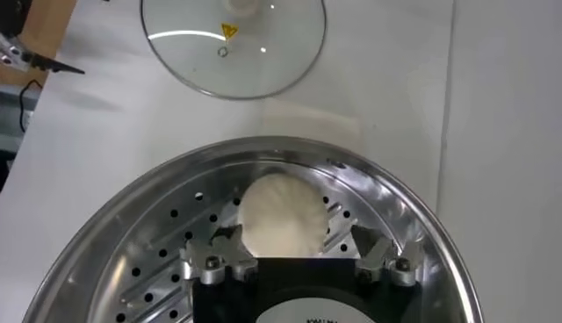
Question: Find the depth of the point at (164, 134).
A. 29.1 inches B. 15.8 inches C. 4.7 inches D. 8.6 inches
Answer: B.

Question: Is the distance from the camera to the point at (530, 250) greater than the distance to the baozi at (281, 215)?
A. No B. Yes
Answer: B.

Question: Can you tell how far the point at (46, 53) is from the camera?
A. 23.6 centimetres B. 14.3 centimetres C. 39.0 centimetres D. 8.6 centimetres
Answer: C.

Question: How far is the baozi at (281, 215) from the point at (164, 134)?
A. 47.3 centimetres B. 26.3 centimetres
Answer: B.

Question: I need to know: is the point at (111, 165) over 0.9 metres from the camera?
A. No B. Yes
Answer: A.

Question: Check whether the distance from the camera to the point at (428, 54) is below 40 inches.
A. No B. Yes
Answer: B.

